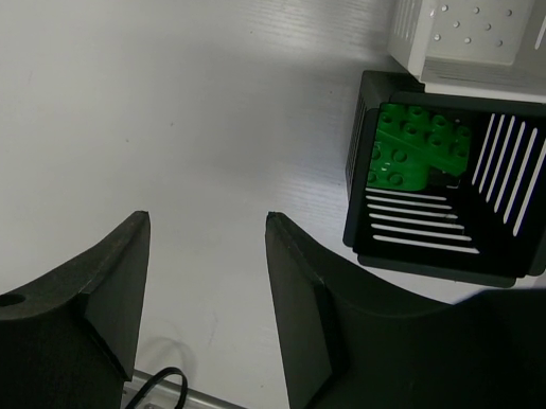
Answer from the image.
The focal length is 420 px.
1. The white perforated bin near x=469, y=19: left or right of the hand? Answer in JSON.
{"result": "right"}
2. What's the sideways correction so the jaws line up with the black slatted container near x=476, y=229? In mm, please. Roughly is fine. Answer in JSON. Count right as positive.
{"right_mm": 146}
